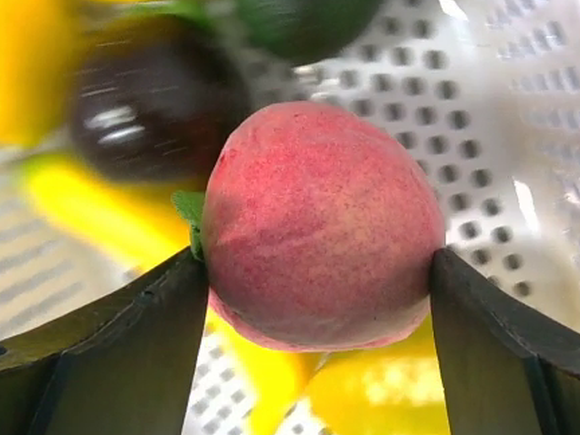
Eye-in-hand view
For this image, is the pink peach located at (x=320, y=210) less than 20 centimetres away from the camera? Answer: yes
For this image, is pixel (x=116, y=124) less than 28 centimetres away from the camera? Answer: yes
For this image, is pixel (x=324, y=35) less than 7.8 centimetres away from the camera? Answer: no
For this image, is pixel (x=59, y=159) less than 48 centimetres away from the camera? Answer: yes
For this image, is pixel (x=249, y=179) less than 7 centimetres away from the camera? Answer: no
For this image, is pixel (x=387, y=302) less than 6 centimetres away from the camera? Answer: no
